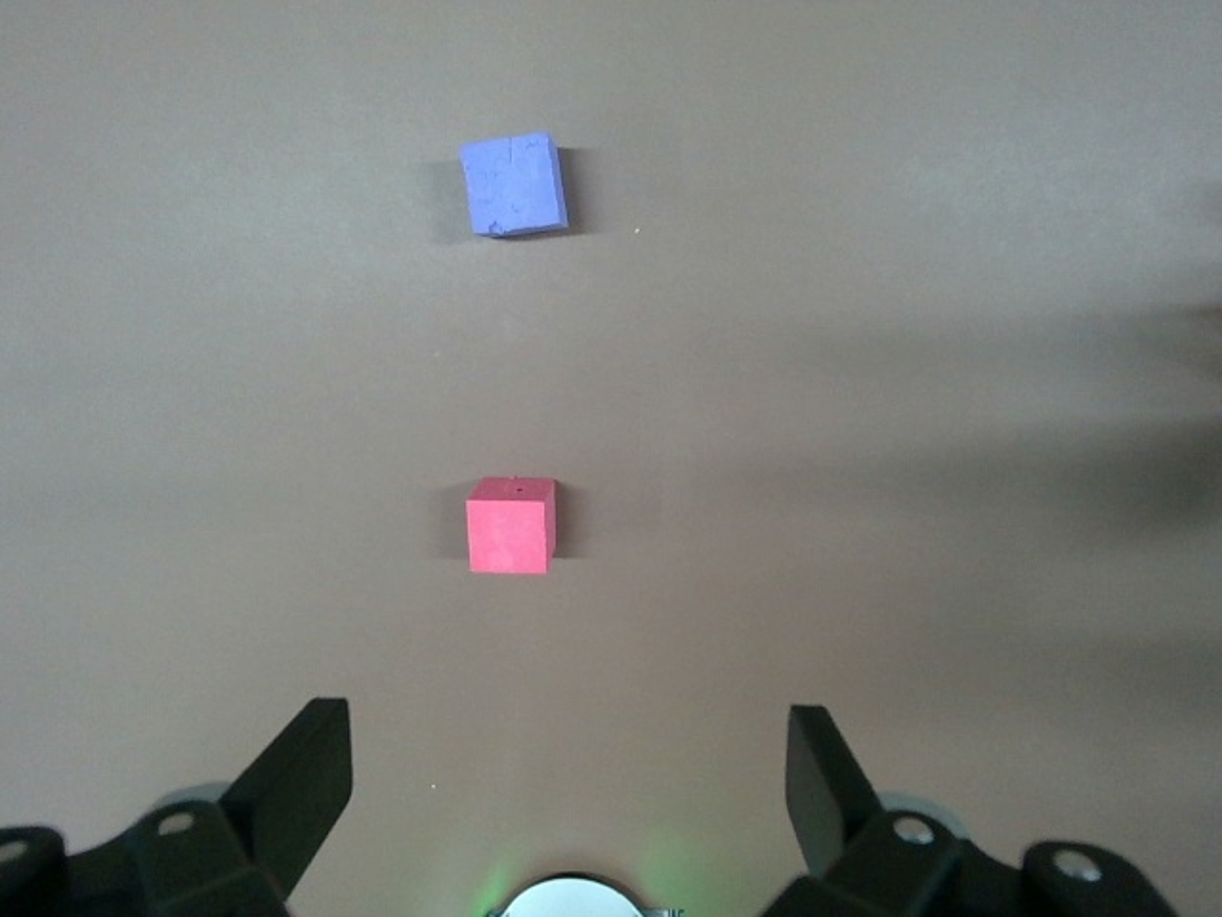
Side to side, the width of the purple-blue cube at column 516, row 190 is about 2.4 inches.
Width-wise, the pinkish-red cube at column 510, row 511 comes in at 2.6 inches.
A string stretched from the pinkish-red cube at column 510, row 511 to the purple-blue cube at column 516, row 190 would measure 9.0 inches.
